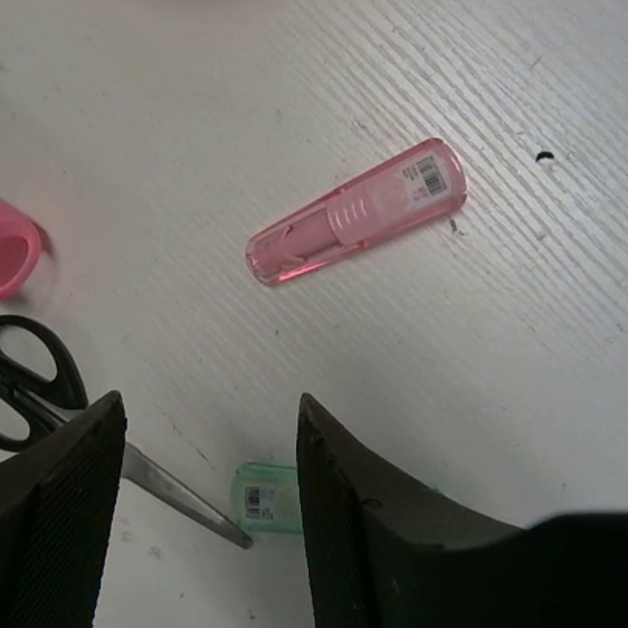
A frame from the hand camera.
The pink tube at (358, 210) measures 2.5 cm across.
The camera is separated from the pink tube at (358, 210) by 22.0 cm.
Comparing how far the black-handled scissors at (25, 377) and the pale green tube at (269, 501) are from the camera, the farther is the black-handled scissors.
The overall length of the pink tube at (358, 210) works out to 8.5 cm.
